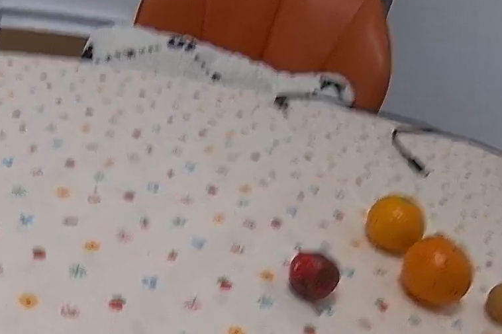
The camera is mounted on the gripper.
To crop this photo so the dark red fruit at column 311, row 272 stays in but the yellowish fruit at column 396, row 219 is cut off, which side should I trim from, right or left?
Right.
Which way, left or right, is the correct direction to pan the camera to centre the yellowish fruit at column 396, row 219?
Right.
